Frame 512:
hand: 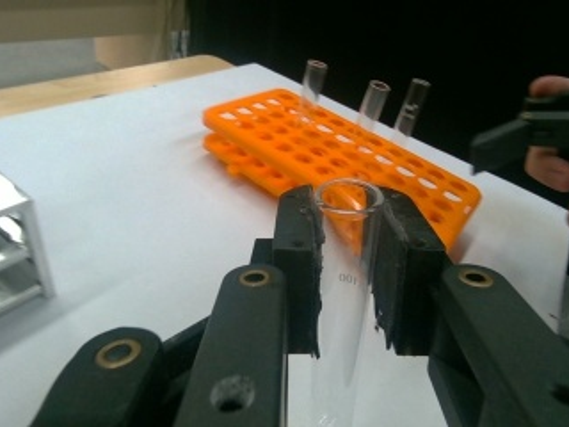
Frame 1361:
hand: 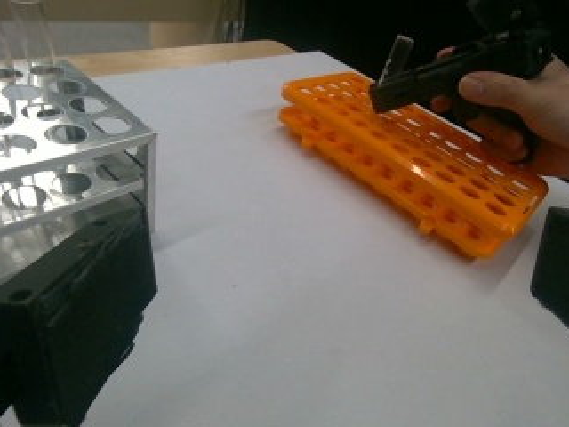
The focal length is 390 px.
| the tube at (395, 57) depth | 12.9 inches |
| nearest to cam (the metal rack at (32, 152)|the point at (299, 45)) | the metal rack at (32, 152) |
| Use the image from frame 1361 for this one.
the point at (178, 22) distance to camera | 66.6 inches |
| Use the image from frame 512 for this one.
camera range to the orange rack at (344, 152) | 13.7 inches |
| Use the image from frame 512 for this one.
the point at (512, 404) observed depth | 1.9 inches |
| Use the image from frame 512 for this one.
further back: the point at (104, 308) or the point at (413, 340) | the point at (104, 308) |
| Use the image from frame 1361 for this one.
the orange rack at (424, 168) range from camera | 12.1 inches |
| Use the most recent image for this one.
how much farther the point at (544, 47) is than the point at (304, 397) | 3.3 inches |
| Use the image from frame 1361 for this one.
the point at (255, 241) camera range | 10.8 inches |
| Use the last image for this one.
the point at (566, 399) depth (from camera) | 9.0 inches |
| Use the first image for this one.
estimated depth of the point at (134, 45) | 72.7 inches |
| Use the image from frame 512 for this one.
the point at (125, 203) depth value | 12.4 inches |
